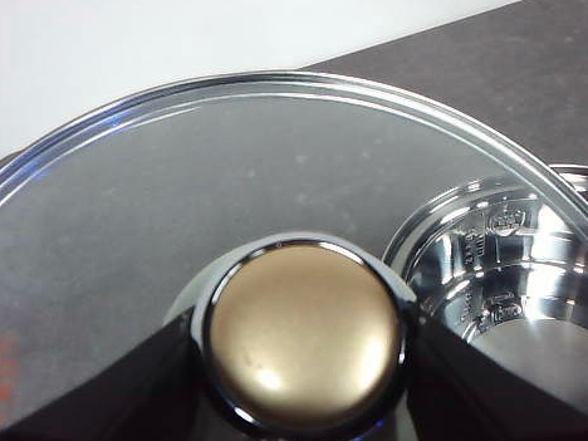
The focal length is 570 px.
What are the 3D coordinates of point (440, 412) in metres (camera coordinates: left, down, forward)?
(-0.026, 0.034, 0.100)

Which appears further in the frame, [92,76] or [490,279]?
[92,76]

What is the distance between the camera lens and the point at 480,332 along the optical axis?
39.9 cm

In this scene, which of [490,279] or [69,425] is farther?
[490,279]

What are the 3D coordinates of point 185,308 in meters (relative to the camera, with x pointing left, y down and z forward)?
(0.025, 0.020, 0.130)

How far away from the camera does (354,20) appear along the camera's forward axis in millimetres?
837

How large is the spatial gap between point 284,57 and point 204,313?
786mm

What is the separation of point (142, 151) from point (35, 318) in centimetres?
6.1

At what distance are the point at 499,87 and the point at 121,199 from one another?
0.663 m

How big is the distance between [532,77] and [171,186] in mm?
678

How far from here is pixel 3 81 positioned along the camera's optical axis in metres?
0.781

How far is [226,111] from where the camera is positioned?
0.191 m

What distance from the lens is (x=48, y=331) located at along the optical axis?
18.0cm

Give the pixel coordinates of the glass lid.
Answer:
(118, 194)

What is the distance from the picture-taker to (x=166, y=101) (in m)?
0.188

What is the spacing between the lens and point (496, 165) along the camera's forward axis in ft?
0.623

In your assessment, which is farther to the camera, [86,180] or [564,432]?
[86,180]

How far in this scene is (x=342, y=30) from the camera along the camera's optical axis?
0.844m
